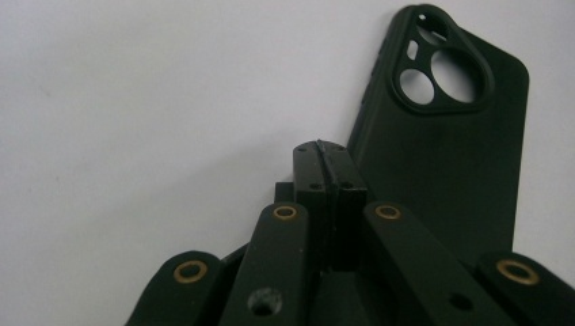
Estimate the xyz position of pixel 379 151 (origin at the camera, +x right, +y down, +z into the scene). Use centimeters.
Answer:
(3.4, -0.4, 10.9)

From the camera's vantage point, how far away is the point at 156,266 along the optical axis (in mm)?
97

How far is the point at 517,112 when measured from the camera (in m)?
0.147

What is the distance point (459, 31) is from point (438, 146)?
0.069 m

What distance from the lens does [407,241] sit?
2.48 inches

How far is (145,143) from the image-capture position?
0.354ft

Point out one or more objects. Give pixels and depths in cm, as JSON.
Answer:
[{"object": "case", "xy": [440, 156], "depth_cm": 11.6}]

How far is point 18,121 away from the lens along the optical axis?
0.100 m

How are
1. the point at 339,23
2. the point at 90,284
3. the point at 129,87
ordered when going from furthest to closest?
the point at 339,23, the point at 129,87, the point at 90,284

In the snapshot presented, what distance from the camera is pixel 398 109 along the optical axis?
124mm

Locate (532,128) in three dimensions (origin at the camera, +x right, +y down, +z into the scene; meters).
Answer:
(0.129, -0.018, 0.153)

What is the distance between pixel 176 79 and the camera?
0.118m

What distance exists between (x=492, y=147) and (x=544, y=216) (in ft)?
0.136

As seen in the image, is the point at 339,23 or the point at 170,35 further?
the point at 339,23

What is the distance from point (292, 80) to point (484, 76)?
0.313 ft

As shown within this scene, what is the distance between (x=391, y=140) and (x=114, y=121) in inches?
4.07

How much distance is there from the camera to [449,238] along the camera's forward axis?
0.104m

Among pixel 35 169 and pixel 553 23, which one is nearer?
pixel 35 169
